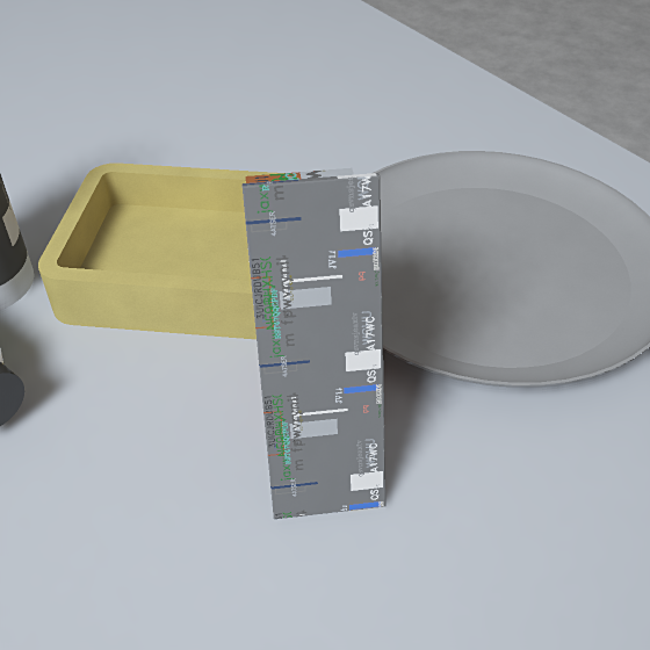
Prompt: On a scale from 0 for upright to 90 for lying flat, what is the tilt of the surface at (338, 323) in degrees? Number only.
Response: 19

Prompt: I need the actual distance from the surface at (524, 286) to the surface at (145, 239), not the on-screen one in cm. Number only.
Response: 21.0

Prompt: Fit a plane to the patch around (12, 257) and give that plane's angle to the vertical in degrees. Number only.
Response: 0

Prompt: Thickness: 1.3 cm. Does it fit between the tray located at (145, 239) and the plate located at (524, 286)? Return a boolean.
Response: False

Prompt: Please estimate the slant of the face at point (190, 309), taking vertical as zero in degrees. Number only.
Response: 0

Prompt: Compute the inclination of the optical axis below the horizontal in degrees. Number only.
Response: 45

